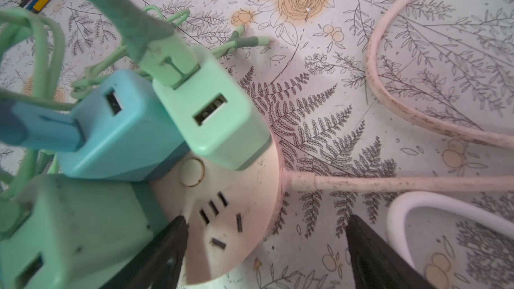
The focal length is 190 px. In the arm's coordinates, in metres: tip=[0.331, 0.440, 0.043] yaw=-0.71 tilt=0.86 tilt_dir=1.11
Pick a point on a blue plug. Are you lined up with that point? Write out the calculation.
Blue plug: pixel (123, 127)
Spot straight below the gripper: (265, 227)
Offset right in the image ≈ -0.040 m
Offset up in the image ≈ 0.036 m
Image right, in the arm's axes = (cos(yaw), sin(yaw)) = (cos(-0.71), sin(-0.71)) = (0.758, -0.652)
Image up, in the arm's axes = (-sin(yaw), cos(yaw)) = (0.652, 0.758)
Move = offset right × image right + offset up × image up = -0.040 × (0.758, -0.652) + 0.036 × (0.652, 0.758) = (-0.007, 0.053) m
New position = tip + move = (0.331, 0.440) + (-0.007, 0.053) = (0.324, 0.493) m
Distance to move = √((-0.007)² + 0.053²) = 0.053 m
Lined up (within 0.02 m)? 0.053 ≥ 0.02, so no
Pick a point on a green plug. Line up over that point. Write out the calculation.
Green plug: pixel (213, 113)
Spot straight below the gripper: (265, 227)
Offset right in the image ≈ -0.006 m
Offset up in the image ≈ 0.039 m
Image right, in the arm's axes = (cos(yaw), sin(yaw)) = (cos(-0.71), sin(-0.71)) = (0.758, -0.652)
Image up, in the arm's axes = (-sin(yaw), cos(yaw)) = (0.652, 0.758)
Move = offset right × image right + offset up × image up = -0.006 × (0.758, -0.652) + 0.039 × (0.652, 0.758) = (0.021, 0.033) m
New position = tip + move = (0.331, 0.440) + (0.021, 0.033) = (0.352, 0.473) m
Distance to move = √(0.021² + 0.033²) = 0.039 m
Lined up before moving (within 0.02 m)? 0.039 ≥ 0.02, so no
